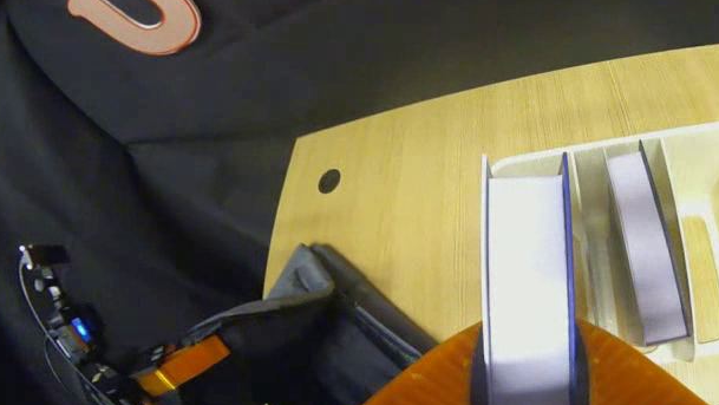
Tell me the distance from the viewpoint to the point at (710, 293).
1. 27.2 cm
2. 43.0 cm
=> 1
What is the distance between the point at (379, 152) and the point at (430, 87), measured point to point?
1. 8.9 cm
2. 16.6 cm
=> 2
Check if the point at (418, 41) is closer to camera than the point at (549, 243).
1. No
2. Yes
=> 1
